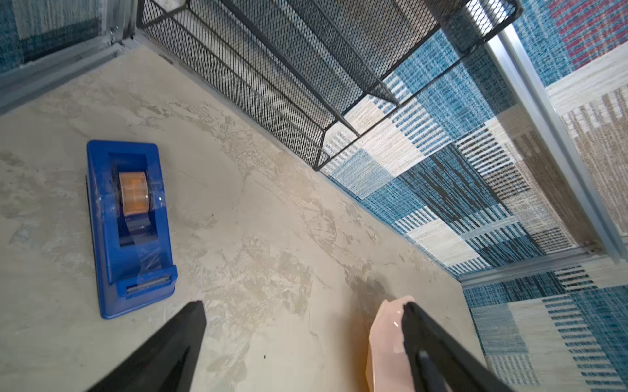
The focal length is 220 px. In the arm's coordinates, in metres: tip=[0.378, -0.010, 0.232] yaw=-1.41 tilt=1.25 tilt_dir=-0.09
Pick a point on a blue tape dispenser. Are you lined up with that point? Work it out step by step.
Blue tape dispenser: at (129, 227)
Where the gripper would land if it went straight down: (169, 359)
Gap right in the picture: about -0.080 m
Gap up in the picture: about 0.090 m
Picture right, in the arm's axes = (cos(yaw), sin(yaw)) = (cos(-1.41), sin(-1.41)) = (0.160, -0.987)
Picture up, in the arm's axes = (-sin(yaw), cos(yaw)) = (0.987, 0.160)
Move = gap right * picture right + gap up * picture up = -0.080 * (0.160, -0.987) + 0.090 * (0.987, 0.160) = (0.076, 0.093) m
Goal = tip + move = (0.378, -0.010) + (0.076, 0.093) = (0.454, 0.083) m
Length of the move = sqrt(0.076^2 + 0.093^2) = 0.120 m
Lined up (within 0.02 m)? 0.120 >= 0.02, so no
